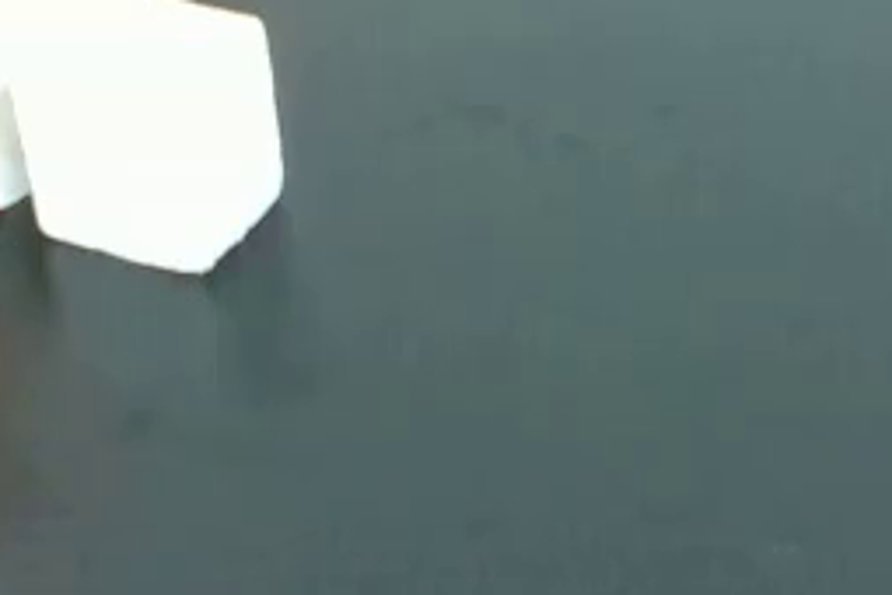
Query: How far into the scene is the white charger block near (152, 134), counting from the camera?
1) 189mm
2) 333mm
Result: 2
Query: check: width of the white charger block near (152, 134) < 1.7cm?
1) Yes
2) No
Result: 2
